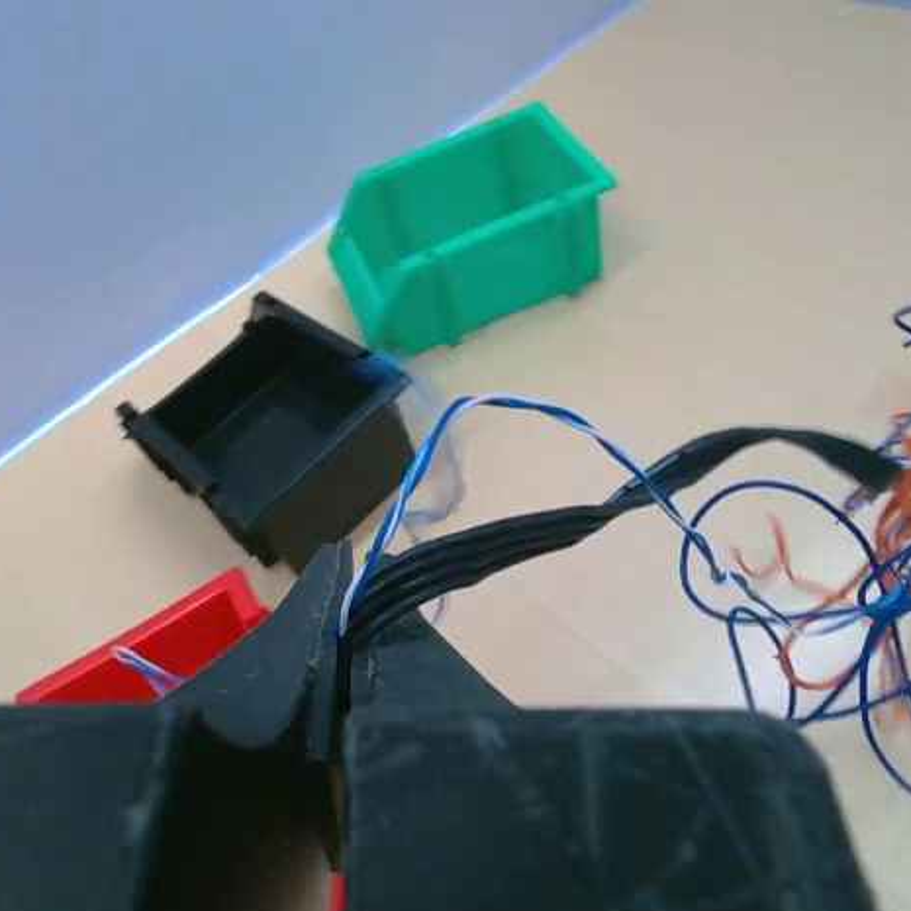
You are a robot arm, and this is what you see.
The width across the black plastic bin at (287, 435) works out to 12.0 cm.
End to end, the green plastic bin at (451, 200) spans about 18.8 cm.
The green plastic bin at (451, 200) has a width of 13.1 cm.
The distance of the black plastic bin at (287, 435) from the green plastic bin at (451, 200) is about 21.5 cm.
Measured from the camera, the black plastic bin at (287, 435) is 50.8 cm away.
